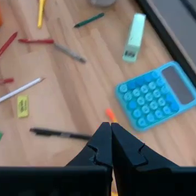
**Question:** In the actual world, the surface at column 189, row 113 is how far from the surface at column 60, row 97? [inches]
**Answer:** Around 11.1 in, point to point.

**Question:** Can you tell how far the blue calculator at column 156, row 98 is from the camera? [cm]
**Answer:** That's 37.1 cm.

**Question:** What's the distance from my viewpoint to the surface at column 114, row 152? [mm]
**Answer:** Roughly 88 mm.

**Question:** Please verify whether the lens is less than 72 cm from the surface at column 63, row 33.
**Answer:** yep

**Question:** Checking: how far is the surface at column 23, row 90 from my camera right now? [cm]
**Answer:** It's about 38.7 cm away.

